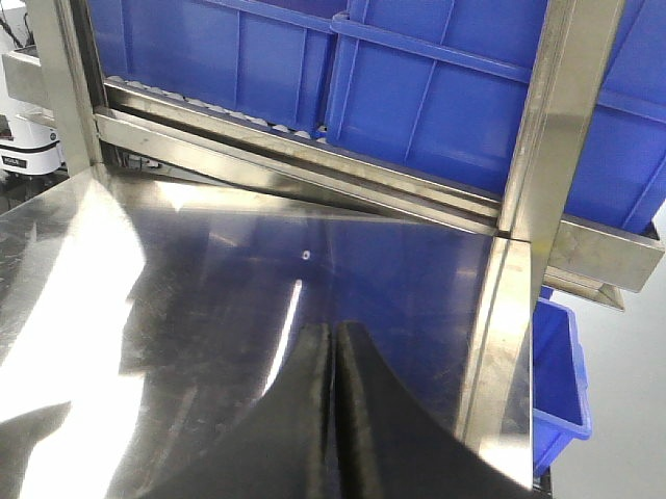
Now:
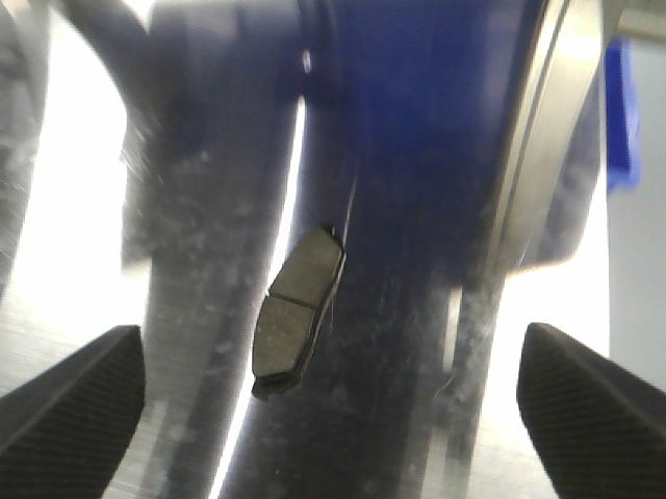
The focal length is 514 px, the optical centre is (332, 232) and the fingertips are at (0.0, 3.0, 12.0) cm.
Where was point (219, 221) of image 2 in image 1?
[221, 356]
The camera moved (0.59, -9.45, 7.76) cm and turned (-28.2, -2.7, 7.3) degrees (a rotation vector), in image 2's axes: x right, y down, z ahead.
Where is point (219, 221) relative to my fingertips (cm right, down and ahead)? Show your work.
Match in image 1: (221, 356)
Lens distortion: small
Corrected for the turn = (221, 356) rotated by (28.2, 2.7, -7.3) degrees = (247, 110)
Disparity in y = 110 - 221 = -111 px
Pixels from centre = 110 - 232 = -122 px
Depth = (focal length * move down - pixels from centre * move ahead) / disparity = (514 * (-9.45) - (-122) * 7.76) / (-111) = (-4857.3 - (-946.72)) / (-111) = -3910.58 / (-111) = 35.2 cm
Right of the camera = (x - centre x) * depth / focal length = (219 - 332) * 35.2 / 514 = -7.7 cm
Down from the camera = (y - centre y) * depth / focal length = (221 - 232) * 35.2 / 514 = -0.8 cm
From the fingertips = (right, down, depth) - fingertips = (-7.7, -0.8, 35.2) - (0.0, 3.0, 12.0) = (-7.7, -3.8, 23.2) cm
Would the fingertips close on that exact spot? no
